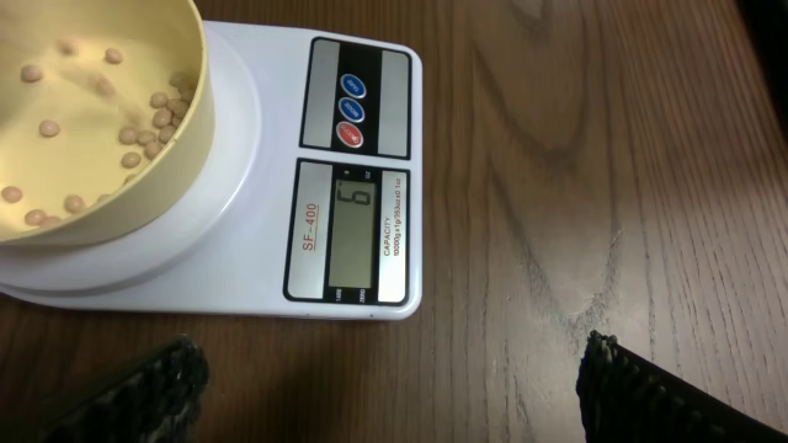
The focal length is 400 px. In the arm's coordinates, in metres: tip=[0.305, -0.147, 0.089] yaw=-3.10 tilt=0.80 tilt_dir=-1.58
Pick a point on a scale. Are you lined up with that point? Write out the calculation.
Scale: at (286, 239)
Going straight down, the gripper lands at: (383, 363)
Error right in the image ~ -0.045 m
Error up in the image ~ 0.053 m
Image right, in the arm's axes = (cos(yaw), sin(yaw)) = (cos(-3.10), sin(-3.10)) = (-0.999, -0.042)
Image up, in the arm's axes = (-sin(yaw), cos(yaw)) = (0.042, -0.999)
Move = error right * image right + error up * image up = -0.045 * (-0.999, -0.042) + 0.053 * (0.042, -0.999) = (0.047, -0.051) m
Goal = tip + move = (0.305, -0.147) + (0.047, -0.051) = (0.352, -0.198) m
Length of the move = sqrt(0.047**2 + (-0.051)**2) = 0.069 m
Lined up (within 0.02 m)? 0.069 >= 0.02, so no
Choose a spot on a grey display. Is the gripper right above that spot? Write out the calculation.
Grey display: at (353, 195)
Going straight down, the gripper lands at: (383, 363)
Error right in the image ~ -0.015 m
Error up in the image ~ 0.077 m
Image right, in the arm's axes = (cos(yaw), sin(yaw)) = (cos(-3.10), sin(-3.10)) = (-0.999, -0.042)
Image up, in the arm's axes = (-sin(yaw), cos(yaw)) = (0.042, -0.999)
Move = error right * image right + error up * image up = -0.015 * (-0.999, -0.042) + 0.077 * (0.042, -0.999) = (0.018, -0.076) m
Goal = tip + move = (0.305, -0.147) + (0.018, -0.076) = (0.323, -0.223) m
Length of the move = sqrt(0.018**2 + (-0.076)**2) = 0.078 m
Lined up (within 0.02 m)? 0.078 >= 0.02, so no
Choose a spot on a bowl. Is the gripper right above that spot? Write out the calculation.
Bowl: at (58, 36)
Going straight down, the gripper lands at: (383, 363)
Error right in the image ~ -0.146 m
Error up in the image ~ 0.134 m
Image right, in the arm's axes = (cos(yaw), sin(yaw)) = (cos(-3.10), sin(-3.10)) = (-0.999, -0.042)
Image up, in the arm's axes = (-sin(yaw), cos(yaw)) = (0.042, -0.999)
Move = error right * image right + error up * image up = -0.146 * (-0.999, -0.042) + 0.134 * (0.042, -0.999) = (0.151, -0.128) m
Goal = tip + move = (0.305, -0.147) + (0.151, -0.128) = (0.456, -0.275) m
Length of the move = sqrt(0.151**2 + (-0.128)**2) = 0.198 m
Lined up (within 0.02 m)? 0.198 >= 0.02, so no
